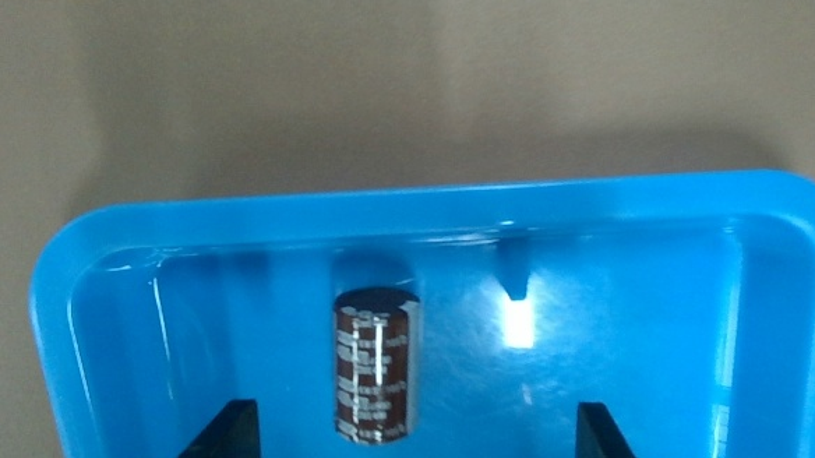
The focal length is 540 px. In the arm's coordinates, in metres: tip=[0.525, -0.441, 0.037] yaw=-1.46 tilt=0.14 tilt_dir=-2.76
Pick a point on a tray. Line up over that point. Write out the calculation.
Tray: pixel (448, 198)
Spot straight below the gripper: (418, 399)
Offset right in the picture ≈ 0.012 m
Offset up in the picture ≈ 0.070 m
Picture right, in the arm's axes = (cos(yaw), sin(yaw)) = (cos(-1.46), sin(-1.46)) = (0.111, -0.994)
Picture up, in the arm's axes = (-sin(yaw), cos(yaw)) = (0.994, 0.111)
Move = offset right × picture right + offset up × picture up = 0.012 × (0.111, -0.994) + 0.070 × (0.994, 0.111) = (0.071, -0.004) m
Target = tip + move = (0.525, -0.441) + (0.071, -0.004) = (0.596, -0.445) m
Distance to move = √(0.071² + (-0.004)²) = 0.071 m
Lined up before moving (within 0.02 m)? 0.071 ≥ 0.02, so no
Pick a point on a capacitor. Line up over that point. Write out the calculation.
Capacitor: pixel (376, 366)
Spot straight below the gripper: (418, 399)
Offset right in the picture ≈ -0.012 m
Offset up in the picture ≈ 0.016 m
Picture right, in the arm's axes = (cos(yaw), sin(yaw)) = (cos(-1.46), sin(-1.46)) = (0.111, -0.994)
Picture up, in the arm's axes = (-sin(yaw), cos(yaw)) = (0.994, 0.111)
Move = offset right × picture right + offset up × picture up = -0.012 × (0.111, -0.994) + 0.016 × (0.994, 0.111) = (0.015, 0.014) m
Target = tip + move = (0.525, -0.441) + (0.015, 0.014) = (0.540, -0.427) m
Distance to move = √(0.015² + 0.014²) = 0.021 m
Lined up before moving (within 0.02 m)? 0.021 ≥ 0.02, so no
